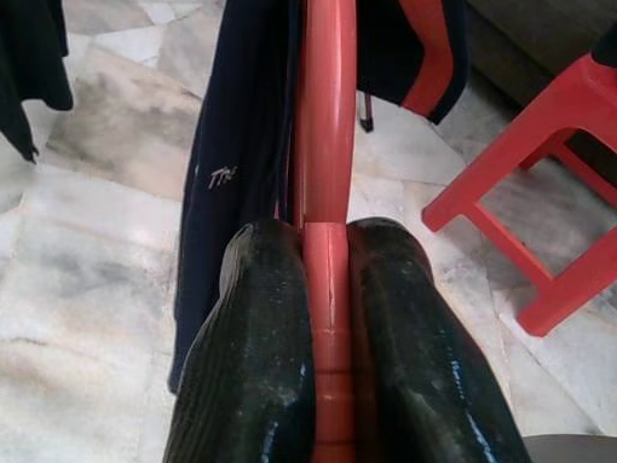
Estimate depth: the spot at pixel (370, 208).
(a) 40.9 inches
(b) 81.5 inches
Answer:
a
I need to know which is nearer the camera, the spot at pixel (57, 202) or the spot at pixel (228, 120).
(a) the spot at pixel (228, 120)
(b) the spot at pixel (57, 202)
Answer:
a
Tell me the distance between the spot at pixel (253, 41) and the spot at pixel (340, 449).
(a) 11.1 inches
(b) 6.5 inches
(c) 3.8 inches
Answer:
c
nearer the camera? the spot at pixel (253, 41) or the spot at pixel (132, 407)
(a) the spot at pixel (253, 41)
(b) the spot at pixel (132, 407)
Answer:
a
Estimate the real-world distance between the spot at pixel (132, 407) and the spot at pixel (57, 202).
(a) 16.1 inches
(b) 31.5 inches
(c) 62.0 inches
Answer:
a
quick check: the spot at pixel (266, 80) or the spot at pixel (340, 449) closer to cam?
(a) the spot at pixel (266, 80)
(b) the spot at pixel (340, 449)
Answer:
b
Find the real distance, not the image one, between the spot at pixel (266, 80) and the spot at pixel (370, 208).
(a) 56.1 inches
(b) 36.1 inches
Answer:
b
